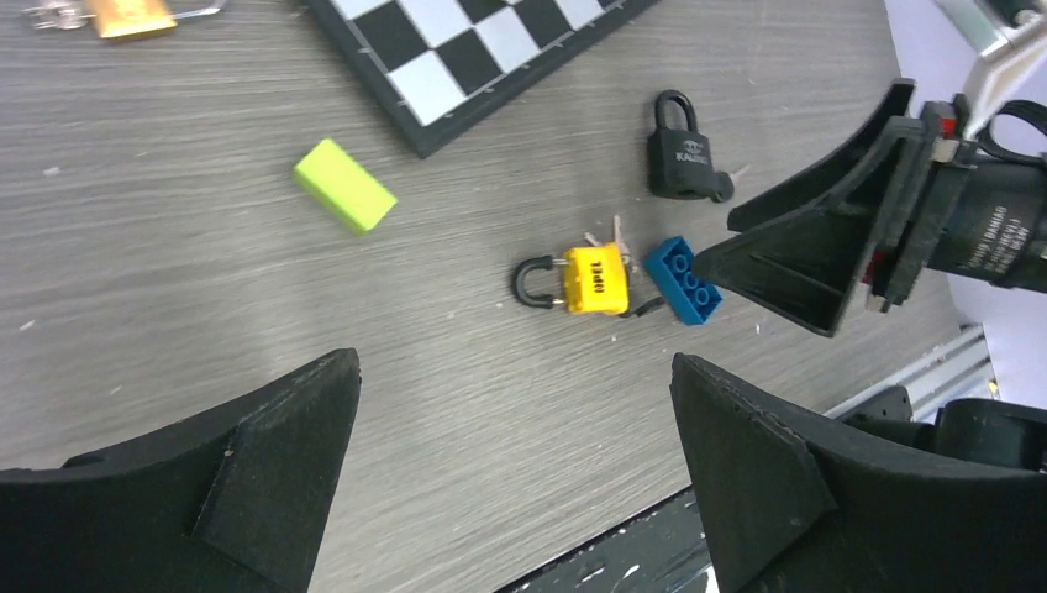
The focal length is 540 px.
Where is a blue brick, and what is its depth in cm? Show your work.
Position in the image: (692, 295)
Endpoints: (659, 246), (709, 318)
Apparent size = √((709 − 659)² + (318 − 246)²) = 88 px
Physical size ≈ 6.9 cm
Depth = focal length × physical size / apparent size = 540 × 6.9 / 88 = 42.3 cm
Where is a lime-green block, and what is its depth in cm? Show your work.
Position in the image: (332, 176)
Endpoints: (307, 154), (380, 219)
Apparent size = √((380 − 307)² + (219 − 154)²) = 98 px
Physical size ≈ 5.0 cm
Depth = focal length × physical size / apparent size = 540 × 5.0 / 98 = 27.6 cm
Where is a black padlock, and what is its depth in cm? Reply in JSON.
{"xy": [685, 178], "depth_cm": 41.2}
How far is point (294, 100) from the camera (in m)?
0.304
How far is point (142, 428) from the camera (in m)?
0.256
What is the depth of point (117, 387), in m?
0.253
